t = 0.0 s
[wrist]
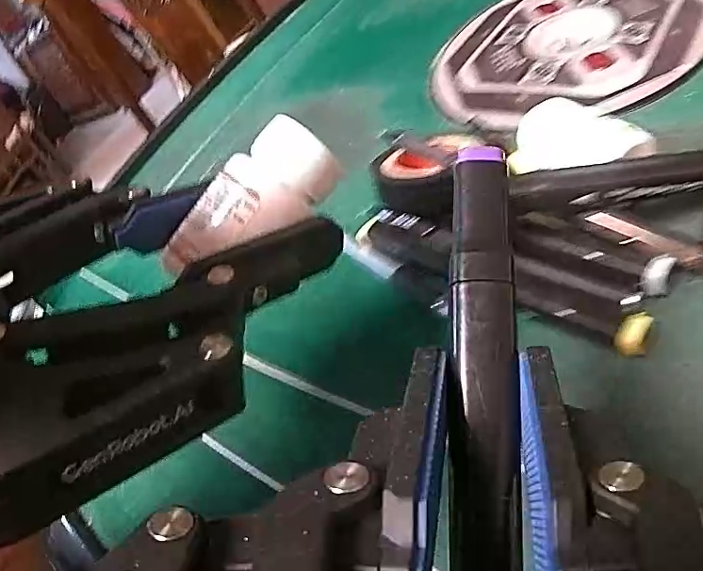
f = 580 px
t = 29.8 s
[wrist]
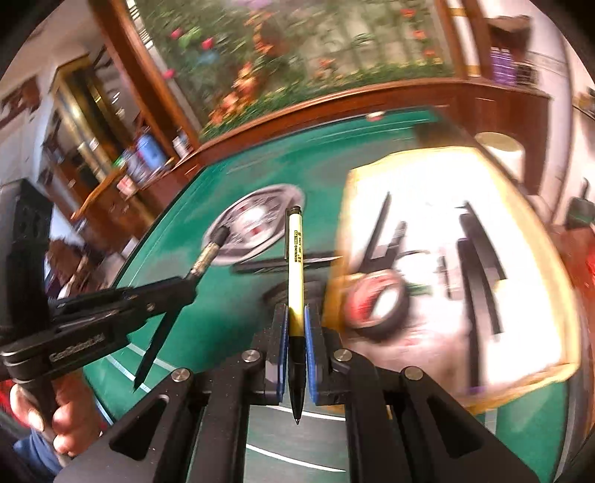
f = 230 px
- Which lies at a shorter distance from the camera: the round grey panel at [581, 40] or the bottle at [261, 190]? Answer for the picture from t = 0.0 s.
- The bottle sits closer.
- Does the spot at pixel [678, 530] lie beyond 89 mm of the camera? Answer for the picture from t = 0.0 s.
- no
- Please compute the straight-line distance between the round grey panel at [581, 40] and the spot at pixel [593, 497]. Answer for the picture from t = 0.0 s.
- Roughly 318 mm in a straight line.
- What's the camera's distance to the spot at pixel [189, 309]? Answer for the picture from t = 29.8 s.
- The depth is 287 mm.
